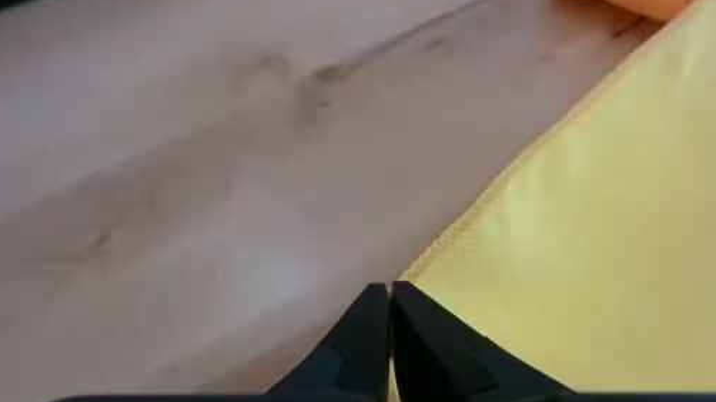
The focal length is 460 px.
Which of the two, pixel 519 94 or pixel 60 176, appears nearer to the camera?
pixel 60 176

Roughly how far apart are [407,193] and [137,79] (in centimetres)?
13.5

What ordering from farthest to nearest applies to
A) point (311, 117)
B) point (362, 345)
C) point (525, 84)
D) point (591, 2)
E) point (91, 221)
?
point (591, 2)
point (525, 84)
point (311, 117)
point (91, 221)
point (362, 345)

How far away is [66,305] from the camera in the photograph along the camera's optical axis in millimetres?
179

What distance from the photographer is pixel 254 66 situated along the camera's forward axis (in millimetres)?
222

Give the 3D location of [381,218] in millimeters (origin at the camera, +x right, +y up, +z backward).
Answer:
(10, -8, -207)

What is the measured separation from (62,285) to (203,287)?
2.22 inches

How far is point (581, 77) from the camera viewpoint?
0.245 m

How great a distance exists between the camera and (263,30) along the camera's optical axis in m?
0.228

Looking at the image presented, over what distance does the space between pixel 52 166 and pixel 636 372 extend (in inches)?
10.61

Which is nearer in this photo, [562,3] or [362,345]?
[362,345]

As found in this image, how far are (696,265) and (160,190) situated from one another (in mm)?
246

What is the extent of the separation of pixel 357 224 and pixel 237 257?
5.4 centimetres

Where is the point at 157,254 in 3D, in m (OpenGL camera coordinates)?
(-0.084, -0.022, -0.190)

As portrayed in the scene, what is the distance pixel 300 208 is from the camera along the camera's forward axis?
204 millimetres

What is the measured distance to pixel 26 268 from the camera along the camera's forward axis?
18.1 centimetres

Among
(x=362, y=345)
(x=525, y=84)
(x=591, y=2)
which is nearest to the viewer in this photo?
(x=362, y=345)

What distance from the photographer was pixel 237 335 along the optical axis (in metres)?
0.184

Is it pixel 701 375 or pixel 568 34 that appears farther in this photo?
pixel 568 34

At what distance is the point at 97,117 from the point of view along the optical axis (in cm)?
20.4

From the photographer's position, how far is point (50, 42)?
8.34 inches

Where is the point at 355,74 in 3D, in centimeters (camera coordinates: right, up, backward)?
(-0.1, 6.1, -22.8)

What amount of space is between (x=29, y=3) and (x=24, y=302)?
0.464ft
